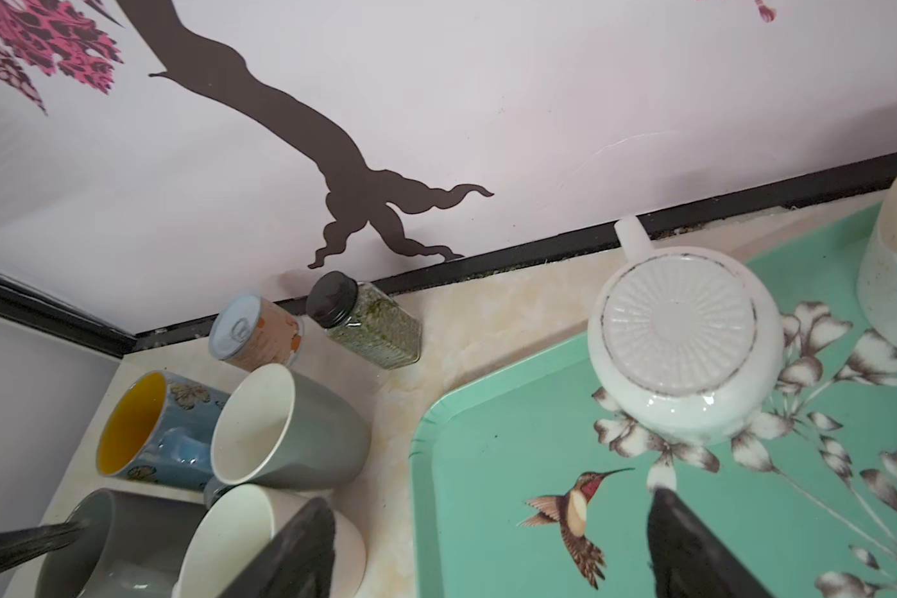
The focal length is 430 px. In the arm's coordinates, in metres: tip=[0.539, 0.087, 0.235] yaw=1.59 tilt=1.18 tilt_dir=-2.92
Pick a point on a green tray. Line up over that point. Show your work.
Green tray: pixel (502, 577)
Spot straight below the gripper: (651, 583)
Offset right in the image: about -0.094 m
Offset up in the image: about 0.007 m
Image right, in the arm's axes = (cos(yaw), sin(yaw)) = (cos(1.59), sin(1.59)) = (-0.019, 1.000)
Image up, in the arm's axes = (-sin(yaw), cos(yaw)) = (-1.000, -0.019)
Move = offset right * image right + offset up * image up = -0.094 * (-0.019, 1.000) + 0.007 * (-1.000, -0.019) = (-0.005, -0.094) m
Goal = tip + move = (0.539, 0.087) + (-0.005, -0.094) = (0.534, -0.007) m
Length of the move = sqrt((-0.005)^2 + (-0.094)^2) = 0.094 m
Lined up to begin with (within 0.02 m)? 0.094 >= 0.02, so no
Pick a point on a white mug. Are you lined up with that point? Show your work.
White mug: pixel (682, 351)
Spot straight below the gripper: (651, 583)
Offset right in the image: about 0.050 m
Offset up in the image: about 0.081 m
Image right, in the arm's axes = (cos(yaw), sin(yaw)) = (cos(1.59), sin(1.59)) = (-0.019, 1.000)
Image up, in the arm's axes = (-sin(yaw), cos(yaw)) = (-1.000, -0.019)
Move = offset right * image right + offset up * image up = 0.050 * (-0.019, 1.000) + 0.081 * (-1.000, -0.019) = (-0.082, 0.048) m
Goal = tip + move = (0.539, 0.087) + (-0.082, 0.048) = (0.457, 0.135) m
Length of the move = sqrt((-0.082)^2 + 0.048^2) = 0.095 m
Lined up (within 0.02 m)? 0.095 >= 0.02, so no
